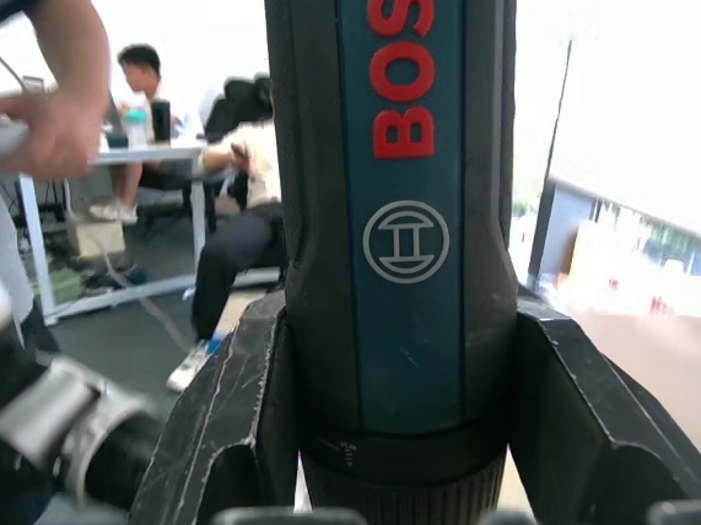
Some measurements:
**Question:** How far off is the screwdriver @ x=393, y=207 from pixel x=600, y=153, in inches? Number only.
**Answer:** 53.3

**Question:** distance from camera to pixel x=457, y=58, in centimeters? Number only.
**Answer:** 6.1

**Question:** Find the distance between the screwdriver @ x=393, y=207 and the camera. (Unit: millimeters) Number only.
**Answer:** 65

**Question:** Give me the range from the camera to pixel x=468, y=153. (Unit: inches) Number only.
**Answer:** 2.5

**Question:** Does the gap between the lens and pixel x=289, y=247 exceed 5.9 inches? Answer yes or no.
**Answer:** No

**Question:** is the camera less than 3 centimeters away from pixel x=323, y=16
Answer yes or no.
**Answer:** No

